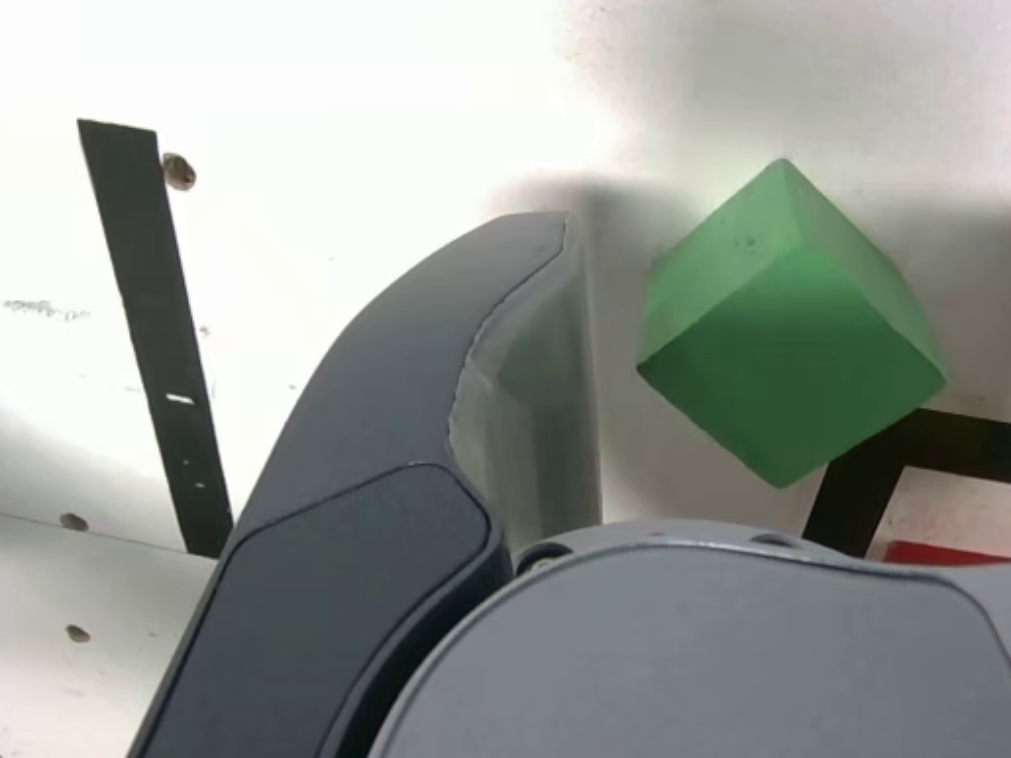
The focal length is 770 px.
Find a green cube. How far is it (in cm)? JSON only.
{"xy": [786, 336], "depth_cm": 13.1}
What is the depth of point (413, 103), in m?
0.164
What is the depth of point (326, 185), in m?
0.177
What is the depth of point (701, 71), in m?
0.151
